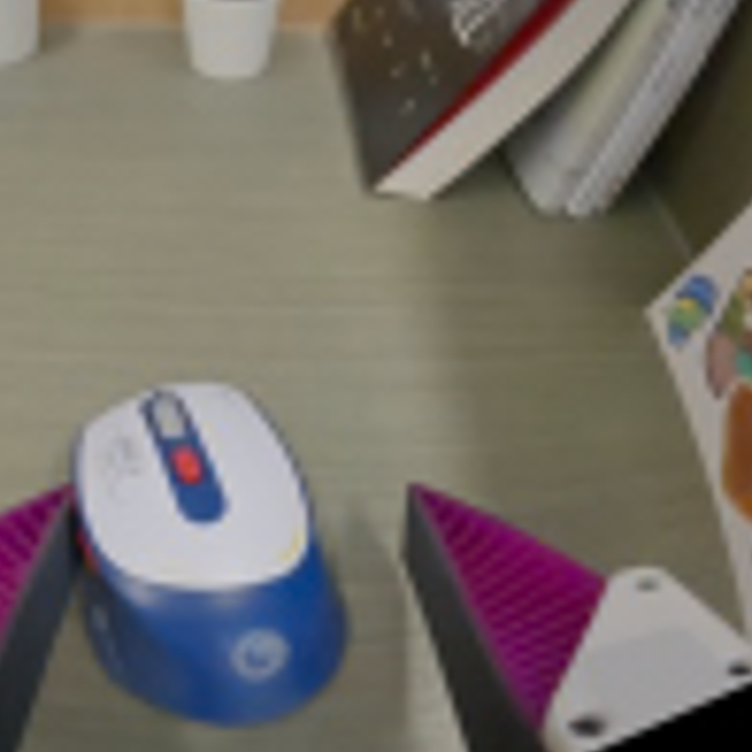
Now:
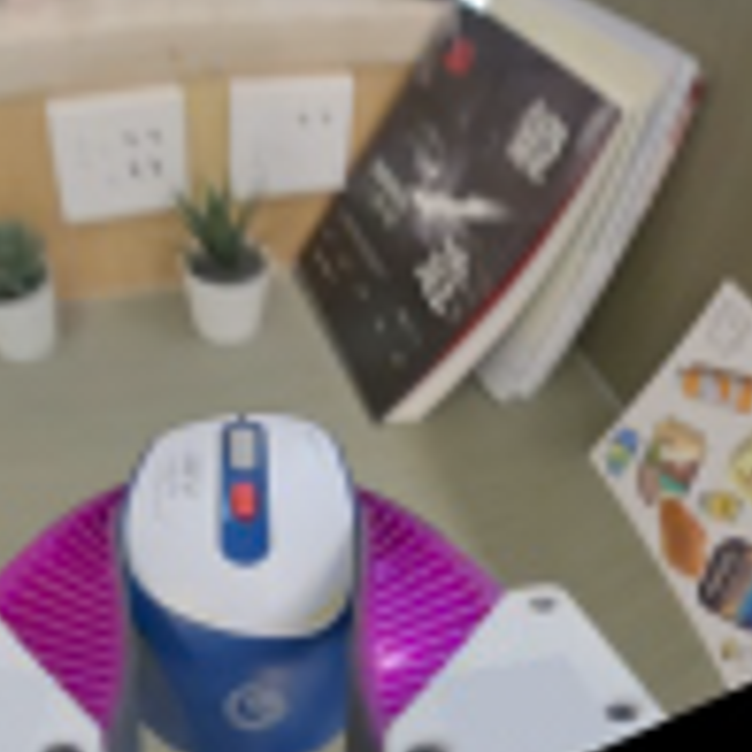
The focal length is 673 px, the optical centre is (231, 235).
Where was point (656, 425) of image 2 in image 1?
[741, 275]
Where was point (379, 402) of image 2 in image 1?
[378, 166]
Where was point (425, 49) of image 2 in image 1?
out of view
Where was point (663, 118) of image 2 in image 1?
out of view
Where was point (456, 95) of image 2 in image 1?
out of view
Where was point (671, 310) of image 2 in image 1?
out of view
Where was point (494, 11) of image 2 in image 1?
out of view
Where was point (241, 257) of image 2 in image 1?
out of view
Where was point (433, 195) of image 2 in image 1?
out of view
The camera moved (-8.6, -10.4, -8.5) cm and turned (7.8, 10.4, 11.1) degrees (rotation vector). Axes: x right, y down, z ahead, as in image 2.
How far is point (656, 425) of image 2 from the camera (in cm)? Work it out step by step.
Match in image 1: (741, 275)
Lens distortion: too large to triangulate
Depth by eye ≈ 33.6 cm
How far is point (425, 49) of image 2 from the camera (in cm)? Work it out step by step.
Match in image 1: out of view, so can't triangulate
Depth by eye ≈ 45.1 cm
